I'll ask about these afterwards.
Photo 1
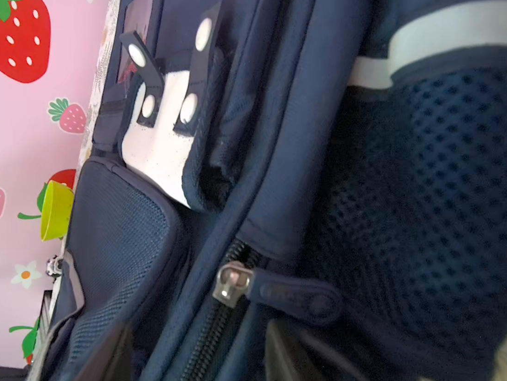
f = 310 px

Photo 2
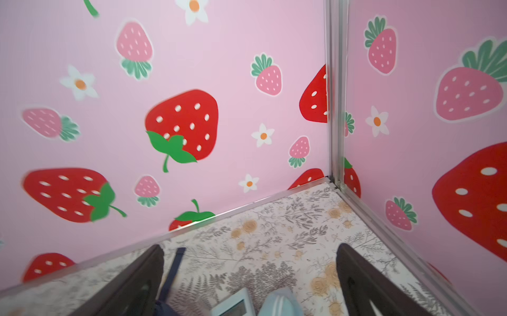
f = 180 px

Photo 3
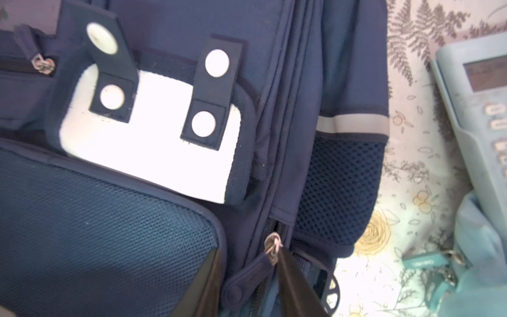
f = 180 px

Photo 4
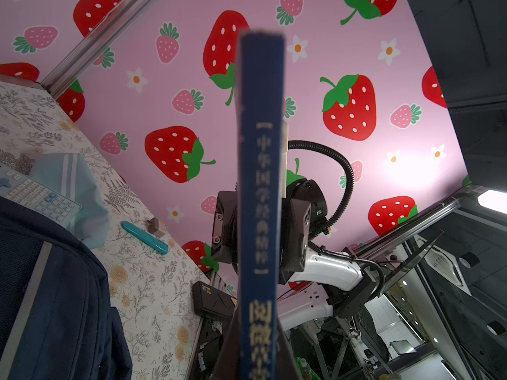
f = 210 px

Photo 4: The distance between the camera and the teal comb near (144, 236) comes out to 22.6 inches.
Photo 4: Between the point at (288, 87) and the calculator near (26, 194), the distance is 25.3 inches.
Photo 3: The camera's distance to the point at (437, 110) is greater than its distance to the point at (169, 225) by 2.3 inches.
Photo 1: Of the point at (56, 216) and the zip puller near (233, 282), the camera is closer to the zip puller near (233, 282).
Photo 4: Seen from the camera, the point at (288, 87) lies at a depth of 25.8 inches.
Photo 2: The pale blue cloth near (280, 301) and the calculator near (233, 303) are 3.7 inches apart.
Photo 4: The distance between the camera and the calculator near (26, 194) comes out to 14.2 inches.
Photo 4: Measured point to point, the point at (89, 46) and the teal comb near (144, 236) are 20.4 inches apart.
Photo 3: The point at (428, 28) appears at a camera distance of 6.2 inches.
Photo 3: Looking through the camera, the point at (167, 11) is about 4.3 inches away.
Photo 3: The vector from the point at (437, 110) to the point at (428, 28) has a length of 2.6 inches.
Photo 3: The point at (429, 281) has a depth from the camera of 6.2 inches.
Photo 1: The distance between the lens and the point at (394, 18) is 3.8 inches.
